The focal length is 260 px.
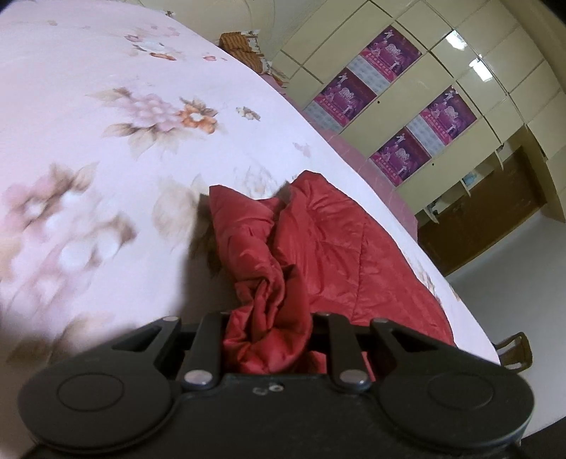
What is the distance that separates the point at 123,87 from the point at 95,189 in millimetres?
178

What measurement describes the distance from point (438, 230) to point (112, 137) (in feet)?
10.283

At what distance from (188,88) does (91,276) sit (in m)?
0.316

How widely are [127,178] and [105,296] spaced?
0.096 meters

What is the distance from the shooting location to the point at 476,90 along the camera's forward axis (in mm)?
1547

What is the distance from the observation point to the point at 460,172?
1983 mm

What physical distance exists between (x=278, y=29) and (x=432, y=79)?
139.9 centimetres

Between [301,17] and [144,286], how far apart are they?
100.01 inches

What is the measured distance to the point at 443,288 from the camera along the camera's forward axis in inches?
23.68

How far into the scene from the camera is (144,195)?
0.176 m

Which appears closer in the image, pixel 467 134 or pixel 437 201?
pixel 467 134

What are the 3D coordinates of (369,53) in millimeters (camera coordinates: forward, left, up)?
(1813, -807, 1667)

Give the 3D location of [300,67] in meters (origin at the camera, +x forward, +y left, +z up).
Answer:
(2.111, -0.204, 1.645)

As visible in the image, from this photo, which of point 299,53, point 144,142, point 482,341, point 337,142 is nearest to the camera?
point 144,142

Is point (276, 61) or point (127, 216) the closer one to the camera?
point (127, 216)

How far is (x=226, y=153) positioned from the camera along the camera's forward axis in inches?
11.08

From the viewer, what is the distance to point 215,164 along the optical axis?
0.839ft

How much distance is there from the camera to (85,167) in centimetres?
15.0

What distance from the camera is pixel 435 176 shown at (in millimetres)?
2116

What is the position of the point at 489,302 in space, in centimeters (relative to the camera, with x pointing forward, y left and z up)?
(198.4, -215.2, -64.2)

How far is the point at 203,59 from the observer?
41.9 centimetres

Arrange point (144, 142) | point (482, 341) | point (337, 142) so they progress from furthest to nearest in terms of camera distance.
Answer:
point (337, 142)
point (482, 341)
point (144, 142)

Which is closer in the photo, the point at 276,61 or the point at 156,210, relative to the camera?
the point at 156,210
